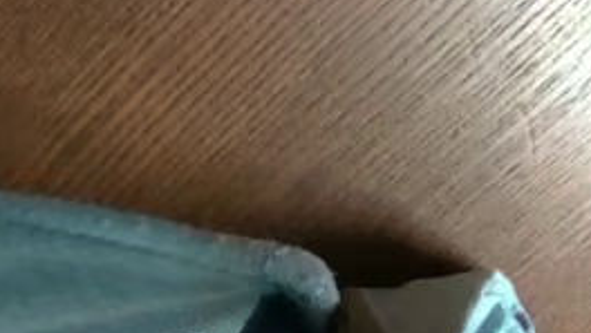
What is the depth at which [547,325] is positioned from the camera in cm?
20.6

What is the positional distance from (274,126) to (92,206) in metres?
0.044

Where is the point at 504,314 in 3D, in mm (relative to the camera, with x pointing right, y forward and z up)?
(57, 194, -40)

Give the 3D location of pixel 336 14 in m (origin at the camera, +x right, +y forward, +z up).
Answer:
(0.009, 0.160, 0.033)

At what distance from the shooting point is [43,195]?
6.21 inches

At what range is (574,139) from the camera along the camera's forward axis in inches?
7.26

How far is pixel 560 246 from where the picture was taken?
19.7 centimetres

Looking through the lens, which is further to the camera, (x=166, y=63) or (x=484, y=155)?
(x=484, y=155)

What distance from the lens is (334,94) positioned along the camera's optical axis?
167 mm

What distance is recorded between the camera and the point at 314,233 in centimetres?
17.9

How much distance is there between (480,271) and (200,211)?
7.7 centimetres

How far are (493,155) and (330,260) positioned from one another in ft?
0.160

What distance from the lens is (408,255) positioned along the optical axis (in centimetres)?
18.7

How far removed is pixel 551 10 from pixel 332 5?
5.3 centimetres

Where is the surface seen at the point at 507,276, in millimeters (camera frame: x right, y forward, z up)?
(58, 196, -30)

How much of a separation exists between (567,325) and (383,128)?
8.8cm

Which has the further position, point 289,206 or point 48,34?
point 289,206

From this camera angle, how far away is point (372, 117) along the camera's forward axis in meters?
0.171

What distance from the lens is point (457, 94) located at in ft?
0.567

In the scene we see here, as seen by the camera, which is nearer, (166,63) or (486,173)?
(166,63)
